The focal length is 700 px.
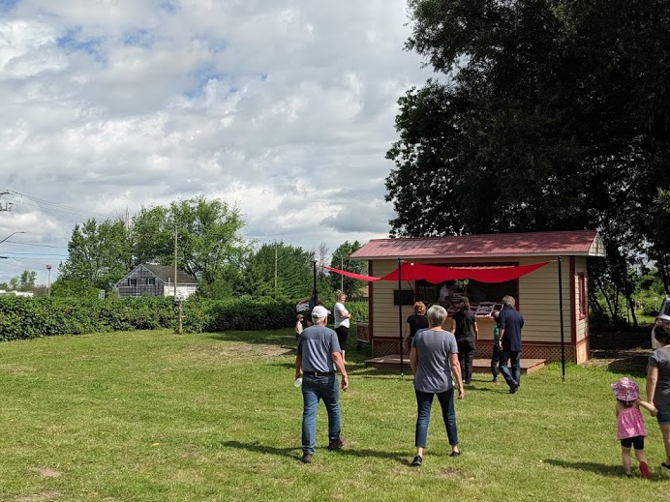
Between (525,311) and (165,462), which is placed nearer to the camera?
(165,462)

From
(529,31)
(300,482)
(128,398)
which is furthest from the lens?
(529,31)

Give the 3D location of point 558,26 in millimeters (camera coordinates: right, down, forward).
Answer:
(6735, -6786, 21394)

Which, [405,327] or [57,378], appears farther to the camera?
[405,327]

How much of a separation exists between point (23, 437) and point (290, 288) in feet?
233

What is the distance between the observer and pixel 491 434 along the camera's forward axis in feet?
28.8

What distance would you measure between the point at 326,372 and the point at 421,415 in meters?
1.06

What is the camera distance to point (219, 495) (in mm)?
5970

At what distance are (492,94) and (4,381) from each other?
54.1ft

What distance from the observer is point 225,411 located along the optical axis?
10345 mm

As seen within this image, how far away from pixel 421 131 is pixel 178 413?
60.1ft

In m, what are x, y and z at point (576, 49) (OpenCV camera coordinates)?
(7.11, -5.94, 20.90)

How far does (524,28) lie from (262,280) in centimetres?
4589

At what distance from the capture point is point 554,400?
11.9 m

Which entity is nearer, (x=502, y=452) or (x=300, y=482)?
(x=300, y=482)

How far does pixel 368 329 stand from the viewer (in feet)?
67.7

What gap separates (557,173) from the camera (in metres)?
20.0

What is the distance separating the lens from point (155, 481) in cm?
639

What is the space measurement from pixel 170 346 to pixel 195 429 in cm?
1432

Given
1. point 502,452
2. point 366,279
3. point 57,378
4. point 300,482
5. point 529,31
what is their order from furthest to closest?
point 529,31 → point 366,279 → point 57,378 → point 502,452 → point 300,482

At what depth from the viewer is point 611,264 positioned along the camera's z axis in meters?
25.2

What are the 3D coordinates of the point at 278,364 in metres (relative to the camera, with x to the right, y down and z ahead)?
(-1.39, 2.77, 17.14)

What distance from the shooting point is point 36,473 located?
664 centimetres
